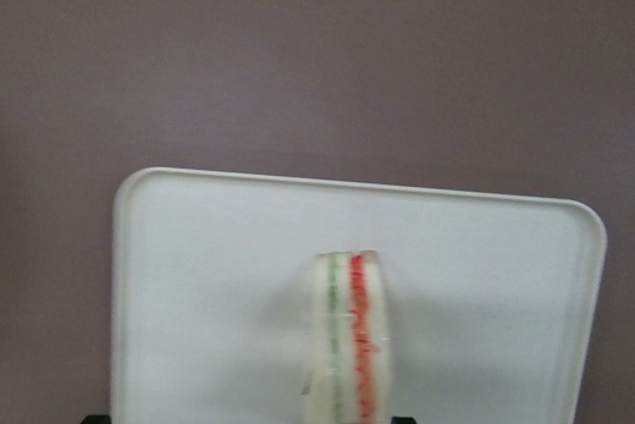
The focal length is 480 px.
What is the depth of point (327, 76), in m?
0.359
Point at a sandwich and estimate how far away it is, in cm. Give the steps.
Position in the image: (351, 346)
Edges: (309, 349), (390, 349)
Size in pixels = 390 - 309 = 81 px
Real size ≈ 5.6 cm
Depth = focal length · real size / size in pixels = 480 · 5.6 / 81 = 33.2 cm
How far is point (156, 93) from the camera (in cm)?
36.7
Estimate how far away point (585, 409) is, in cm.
38.9
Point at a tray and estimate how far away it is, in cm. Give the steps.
Position in the image: (202, 313)
Edges: (112, 323), (585, 361)
Size in pixels = √((585 - 112)² + (361 - 323)²) = 475 px
Real size ≈ 38.9 cm
Depth = focal length · real size / size in pixels = 480 · 38.9 / 475 = 39.3 cm
